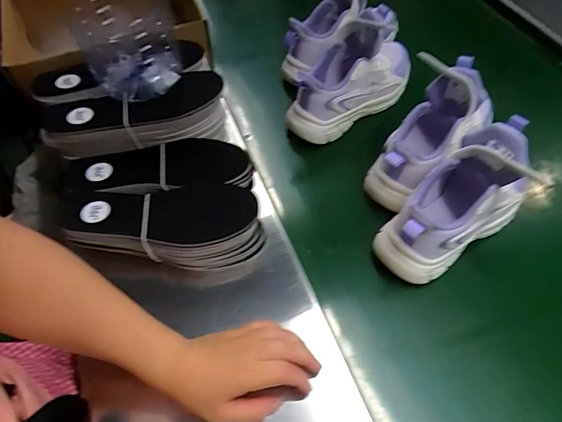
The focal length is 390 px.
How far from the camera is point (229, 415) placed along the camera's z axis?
32.2 centimetres

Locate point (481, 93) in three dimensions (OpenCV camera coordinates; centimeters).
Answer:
(22.8, -13.3, 43.8)

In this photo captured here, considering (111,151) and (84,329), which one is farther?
(111,151)

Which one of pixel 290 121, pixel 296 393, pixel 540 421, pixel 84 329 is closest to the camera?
pixel 84 329

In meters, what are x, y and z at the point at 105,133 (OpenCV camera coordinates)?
(-0.199, -0.088, 0.436)

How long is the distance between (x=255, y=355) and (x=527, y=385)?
0.30 m

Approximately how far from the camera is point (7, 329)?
0.28 m

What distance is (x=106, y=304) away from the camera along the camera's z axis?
30.0 centimetres

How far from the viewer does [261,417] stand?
13.05 inches

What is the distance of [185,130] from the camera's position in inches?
18.04

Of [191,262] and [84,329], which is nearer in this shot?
[84,329]

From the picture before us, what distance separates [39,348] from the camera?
43.1cm

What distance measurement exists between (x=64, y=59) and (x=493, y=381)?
0.63 metres

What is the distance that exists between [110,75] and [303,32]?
0.893ft

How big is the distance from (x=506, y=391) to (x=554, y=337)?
0.07m

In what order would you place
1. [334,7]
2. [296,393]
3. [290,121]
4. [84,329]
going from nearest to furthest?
[84,329], [296,393], [290,121], [334,7]

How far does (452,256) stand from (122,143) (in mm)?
399

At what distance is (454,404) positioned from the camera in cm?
42.1

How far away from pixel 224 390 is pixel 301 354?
72 mm

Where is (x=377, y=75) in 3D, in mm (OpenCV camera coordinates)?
(136, -191, 543)

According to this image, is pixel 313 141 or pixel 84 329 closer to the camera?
pixel 84 329

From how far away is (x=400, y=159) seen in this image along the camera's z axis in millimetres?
415

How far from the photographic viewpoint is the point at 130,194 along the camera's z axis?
1.378 ft
